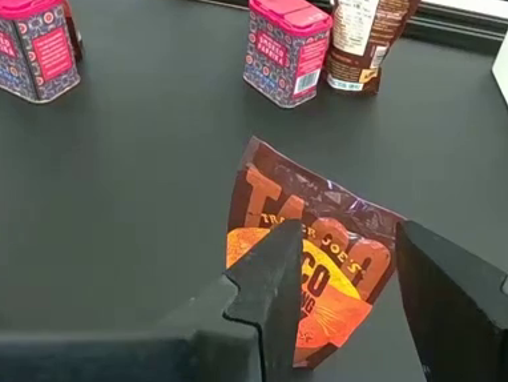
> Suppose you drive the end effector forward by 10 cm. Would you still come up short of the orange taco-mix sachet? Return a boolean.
False
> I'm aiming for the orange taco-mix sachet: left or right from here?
left
